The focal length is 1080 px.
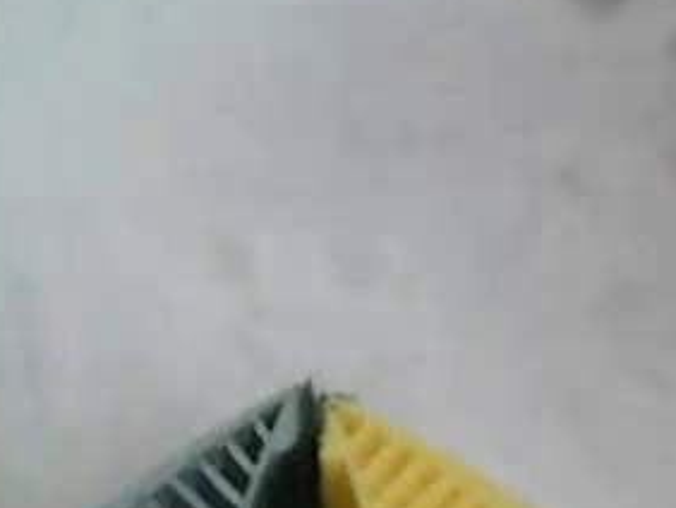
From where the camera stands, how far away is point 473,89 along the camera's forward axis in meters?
0.202

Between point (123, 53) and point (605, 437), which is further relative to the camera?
point (123, 53)

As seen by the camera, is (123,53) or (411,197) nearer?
(411,197)

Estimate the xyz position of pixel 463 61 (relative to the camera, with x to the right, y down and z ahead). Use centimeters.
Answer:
(2.4, -3.7, 20.5)

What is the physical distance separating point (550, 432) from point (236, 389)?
0.057m

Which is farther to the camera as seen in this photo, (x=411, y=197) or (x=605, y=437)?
(x=411, y=197)

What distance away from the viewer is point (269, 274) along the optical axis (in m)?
0.202

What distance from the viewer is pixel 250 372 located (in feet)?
0.644

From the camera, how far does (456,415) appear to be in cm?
18.0

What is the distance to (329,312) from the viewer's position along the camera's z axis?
195mm

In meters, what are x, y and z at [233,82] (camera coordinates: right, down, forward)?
(-0.021, -0.035, 0.220)

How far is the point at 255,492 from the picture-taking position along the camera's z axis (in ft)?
0.353

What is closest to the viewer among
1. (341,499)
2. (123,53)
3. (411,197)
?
(341,499)

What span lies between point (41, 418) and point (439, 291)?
79 millimetres

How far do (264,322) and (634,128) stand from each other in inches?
2.95

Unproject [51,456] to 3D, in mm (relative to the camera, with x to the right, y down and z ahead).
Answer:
(-52, 37, 203)

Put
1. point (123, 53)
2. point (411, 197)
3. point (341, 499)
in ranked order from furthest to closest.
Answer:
point (123, 53) > point (411, 197) > point (341, 499)

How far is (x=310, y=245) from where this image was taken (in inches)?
7.94

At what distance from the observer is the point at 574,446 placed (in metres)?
0.172

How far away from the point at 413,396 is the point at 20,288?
8.5 centimetres

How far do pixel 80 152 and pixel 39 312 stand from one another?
35 millimetres

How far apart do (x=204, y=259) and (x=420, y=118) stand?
49 mm

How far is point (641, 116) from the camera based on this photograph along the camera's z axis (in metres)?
0.189
